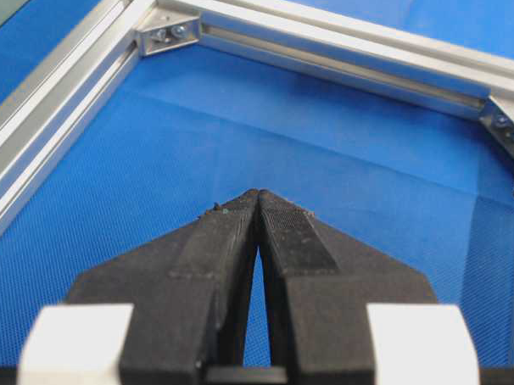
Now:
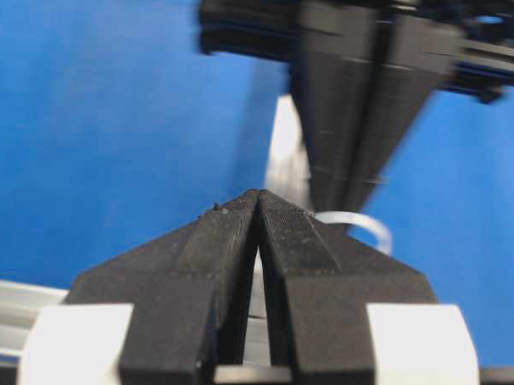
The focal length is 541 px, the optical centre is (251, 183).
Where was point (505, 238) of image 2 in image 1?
out of view
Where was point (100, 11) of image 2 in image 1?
[268, 152]
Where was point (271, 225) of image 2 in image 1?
on the gripper
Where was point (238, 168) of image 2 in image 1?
out of view
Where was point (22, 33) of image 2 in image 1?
[168, 176]
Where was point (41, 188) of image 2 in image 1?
out of view
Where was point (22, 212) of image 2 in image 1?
out of view
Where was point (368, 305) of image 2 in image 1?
on the gripper
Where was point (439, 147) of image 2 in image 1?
out of view
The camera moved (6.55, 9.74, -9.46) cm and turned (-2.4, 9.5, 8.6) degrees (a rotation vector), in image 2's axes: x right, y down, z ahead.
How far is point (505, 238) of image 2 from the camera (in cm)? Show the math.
Same point in image 1: out of view, so can't triangulate
Depth ≈ 30.1 cm
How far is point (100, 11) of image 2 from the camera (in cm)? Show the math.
Same point in image 1: (268, 152)
Lens distortion: small
Corrected for the turn = (268, 152) rotated by (2.4, -9.5, -8.6) degrees = (171, 133)
Disparity in y = 133 - 11 = 122 px
Pixels from centre = 133 - 183 = -50 px
Depth = (focal length · move down - pixels from centre · move ahead) / disparity = (541 · 9.74 - (-50) · (-9.46)) / 122 = (5269.34 - 473) / 122 = 4796.34 / 122 = 39.3 cm
